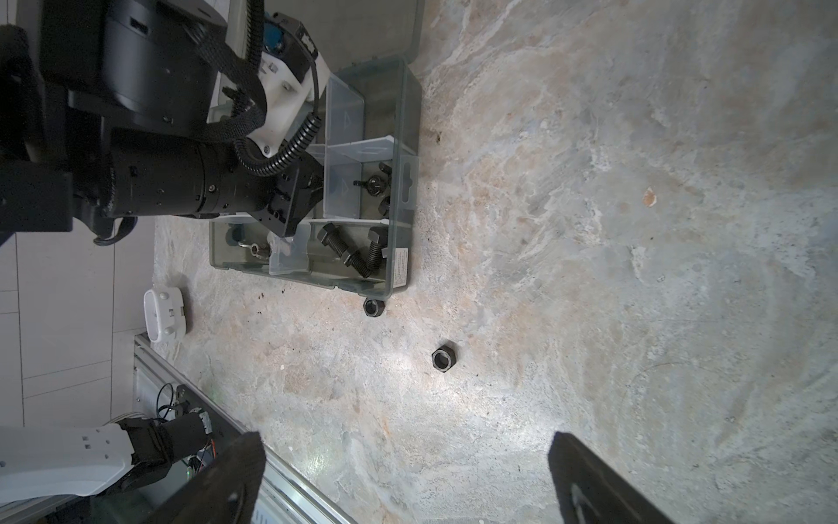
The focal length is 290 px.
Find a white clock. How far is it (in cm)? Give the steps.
Location: (165, 315)
Edge pixels: (161, 287), (167, 341)
Size in the image = √((167 − 161)² + (341 − 287)²) = 54 px
Physical size ≈ 9.0 cm
Distance = focal length × physical size / size in the image = 290 × 9.0 / 54 = 48.3 cm
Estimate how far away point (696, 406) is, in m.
0.203
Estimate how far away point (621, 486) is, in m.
0.068
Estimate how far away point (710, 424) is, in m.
0.200
